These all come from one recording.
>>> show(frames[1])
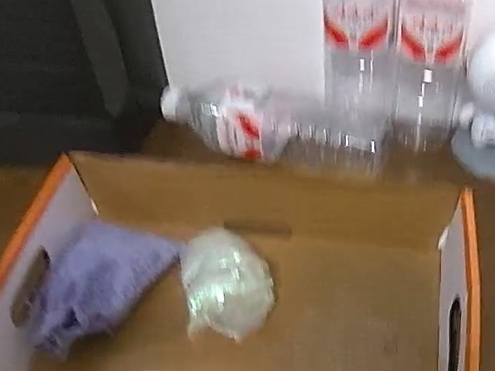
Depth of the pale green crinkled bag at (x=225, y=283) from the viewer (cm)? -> 38.2
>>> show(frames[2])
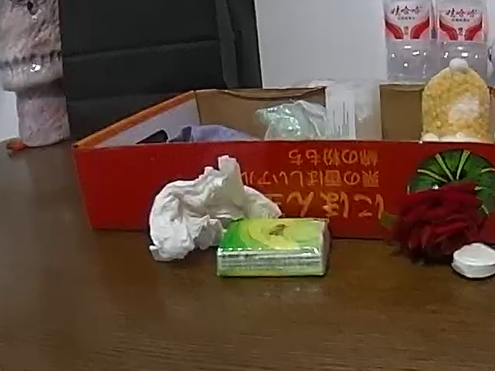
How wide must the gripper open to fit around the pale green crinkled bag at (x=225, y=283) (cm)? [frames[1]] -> 6.3
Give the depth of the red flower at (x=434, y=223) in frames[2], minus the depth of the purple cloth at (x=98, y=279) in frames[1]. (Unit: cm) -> -6.4
